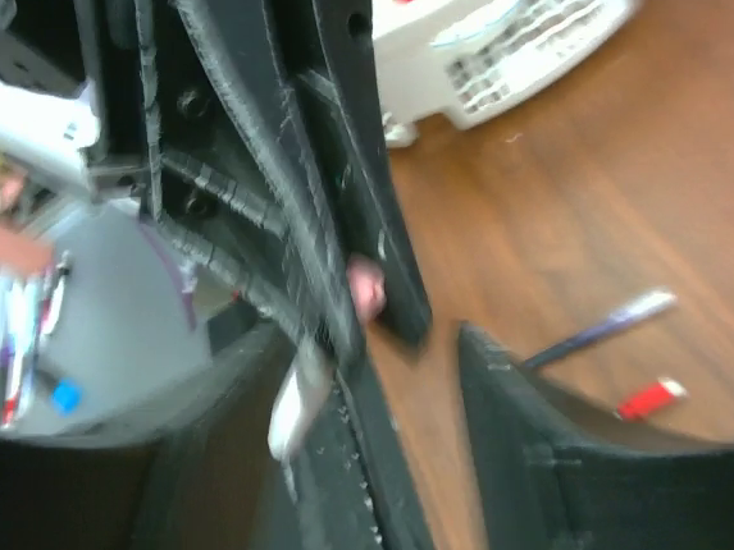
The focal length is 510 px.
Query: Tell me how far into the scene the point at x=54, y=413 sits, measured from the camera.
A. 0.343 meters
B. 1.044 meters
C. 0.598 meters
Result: C
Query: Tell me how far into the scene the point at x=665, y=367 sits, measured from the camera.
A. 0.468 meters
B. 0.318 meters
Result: B
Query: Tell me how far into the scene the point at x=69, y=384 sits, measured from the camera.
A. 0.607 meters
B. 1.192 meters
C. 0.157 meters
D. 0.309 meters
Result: A
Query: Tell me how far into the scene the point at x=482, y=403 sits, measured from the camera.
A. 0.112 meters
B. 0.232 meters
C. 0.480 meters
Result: A
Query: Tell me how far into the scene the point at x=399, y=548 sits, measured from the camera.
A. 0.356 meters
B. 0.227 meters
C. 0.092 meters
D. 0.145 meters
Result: A
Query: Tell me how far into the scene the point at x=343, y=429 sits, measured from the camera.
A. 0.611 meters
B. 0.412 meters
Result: B
